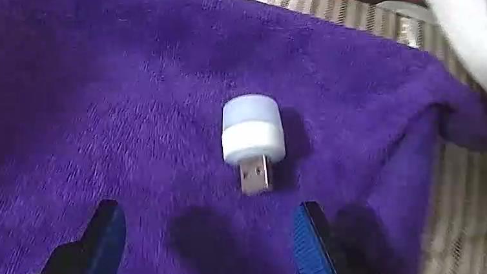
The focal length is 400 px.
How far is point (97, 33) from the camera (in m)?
0.181
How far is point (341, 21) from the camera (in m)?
0.198
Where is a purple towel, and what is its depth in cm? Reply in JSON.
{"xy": [33, 92], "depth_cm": 17.6}
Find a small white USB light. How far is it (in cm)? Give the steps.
Location: (252, 127)
Edges: (248, 95), (258, 192)
Size in the image = √((258 - 248)² + (192 - 95)²) = 98 px
Physical size ≈ 3.6 cm
Distance = focal length · physical size / size in the image = 400 · 3.6 / 98 = 14.7 cm
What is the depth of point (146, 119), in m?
0.167
